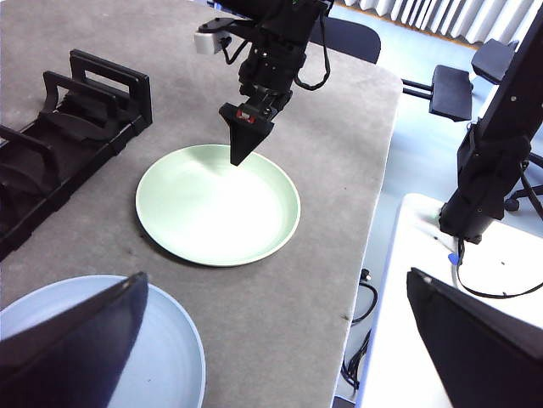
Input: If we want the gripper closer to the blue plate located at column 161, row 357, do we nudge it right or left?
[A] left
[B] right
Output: [A]
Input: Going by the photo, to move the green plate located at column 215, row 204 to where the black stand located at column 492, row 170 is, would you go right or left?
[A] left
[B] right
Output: [B]
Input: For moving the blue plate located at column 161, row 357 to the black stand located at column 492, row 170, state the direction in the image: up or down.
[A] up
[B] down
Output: [A]
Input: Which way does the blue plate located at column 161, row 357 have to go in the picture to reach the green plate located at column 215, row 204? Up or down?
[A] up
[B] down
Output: [A]
